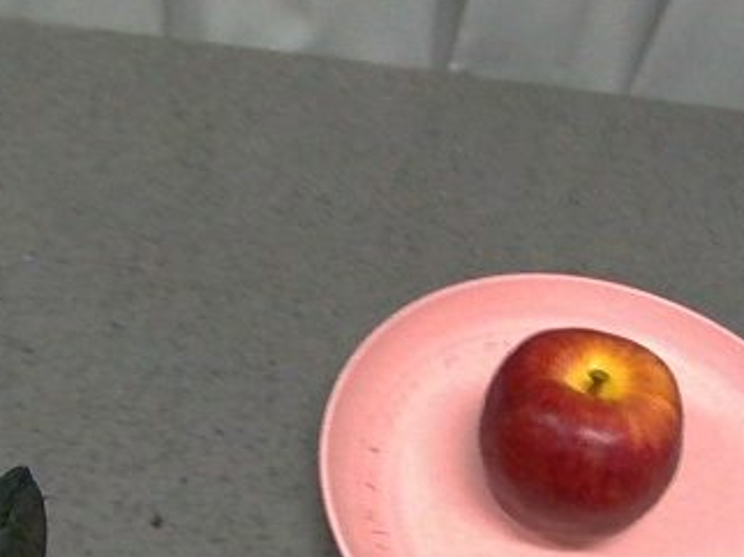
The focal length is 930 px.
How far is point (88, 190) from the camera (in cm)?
52.1
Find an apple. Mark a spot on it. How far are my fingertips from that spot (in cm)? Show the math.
Where the fingertips would meet: at (427, 500), depth ≈ 10.2 cm
Apple: at (583, 410), depth ≈ 33.2 cm
Forward = object depth - fingertip depth = 33.2 - 10.2 = 23.0 cm
Right of the fingertips ≈ 8.0 cm
Down from the fingertips ≈ 0.9 cm
Straight-line distance = √(forward² + right² + down²) = √(23.0² + 8.0² + 0.9²) = 24.4 cm
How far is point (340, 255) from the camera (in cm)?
49.8
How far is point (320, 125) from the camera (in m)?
0.583
